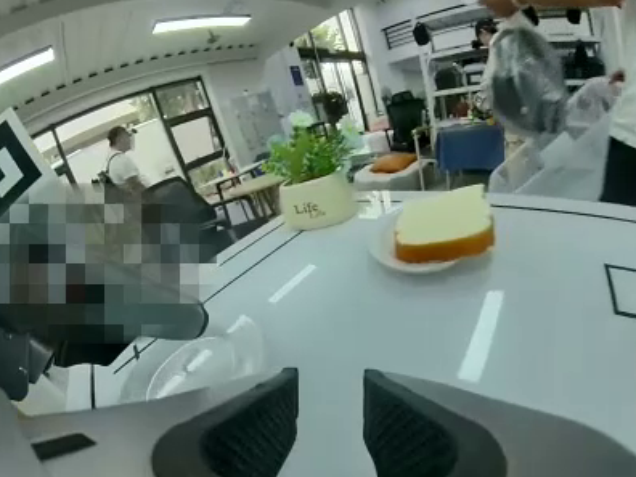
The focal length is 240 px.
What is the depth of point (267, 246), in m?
0.393
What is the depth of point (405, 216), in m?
0.277
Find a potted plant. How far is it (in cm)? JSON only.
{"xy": [317, 198], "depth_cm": 36.8}
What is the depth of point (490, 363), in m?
0.132
